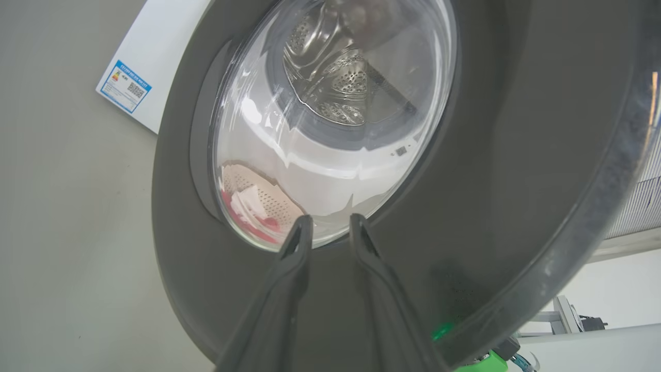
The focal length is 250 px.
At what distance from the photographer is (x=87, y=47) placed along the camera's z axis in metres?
0.509

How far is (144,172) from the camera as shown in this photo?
553 millimetres

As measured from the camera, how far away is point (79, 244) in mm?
418

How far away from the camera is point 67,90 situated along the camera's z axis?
45.8cm
